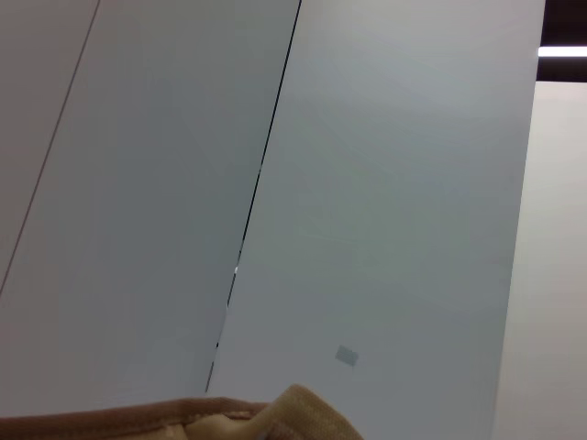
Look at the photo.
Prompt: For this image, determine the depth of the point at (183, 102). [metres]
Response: 0.731 m

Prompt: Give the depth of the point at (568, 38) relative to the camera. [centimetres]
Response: 225.2 cm

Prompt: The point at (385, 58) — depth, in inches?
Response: 37.3 in

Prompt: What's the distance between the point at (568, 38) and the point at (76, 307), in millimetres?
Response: 2289 mm

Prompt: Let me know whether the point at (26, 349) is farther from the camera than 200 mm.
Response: yes

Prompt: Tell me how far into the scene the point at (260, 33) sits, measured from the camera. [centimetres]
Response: 90.9 cm

